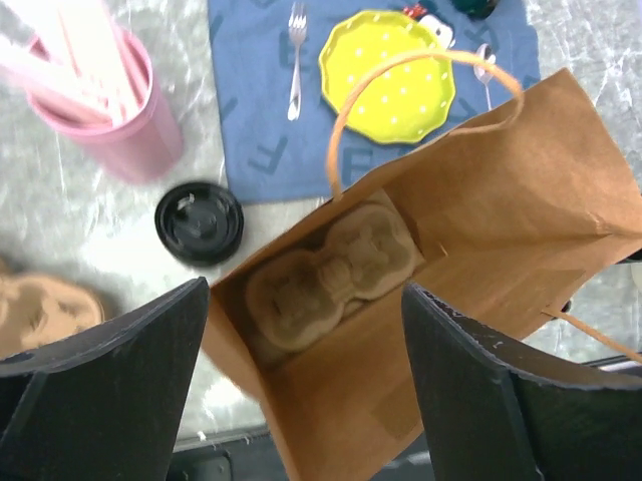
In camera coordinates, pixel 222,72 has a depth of 51.1 cm.
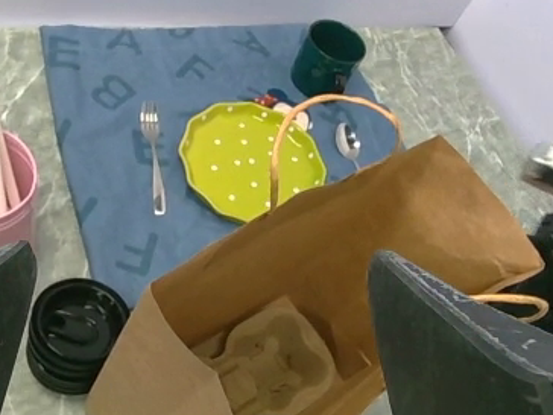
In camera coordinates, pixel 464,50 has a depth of 113.4 cm.
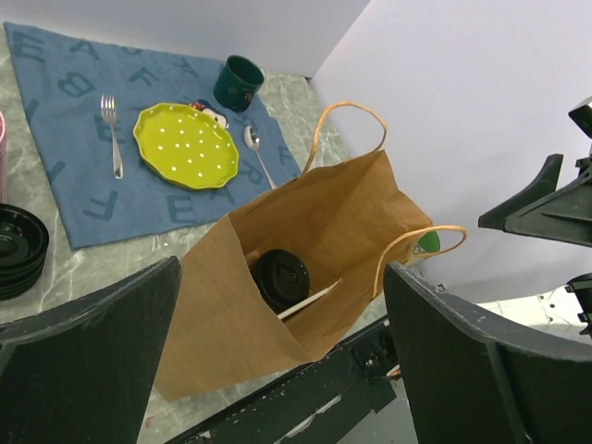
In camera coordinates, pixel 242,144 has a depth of 77.2 cm.
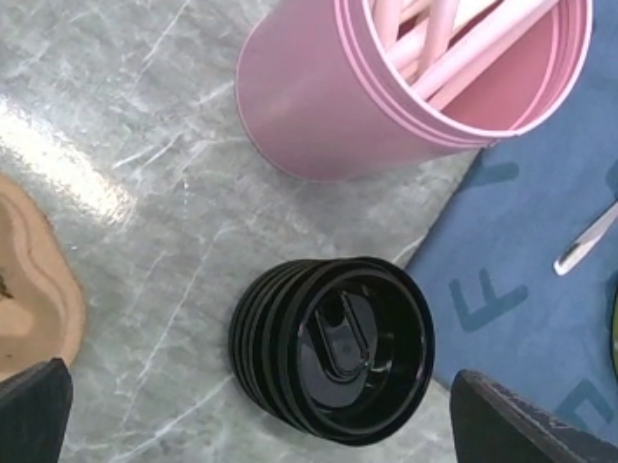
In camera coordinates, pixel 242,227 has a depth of 38.7 cm.
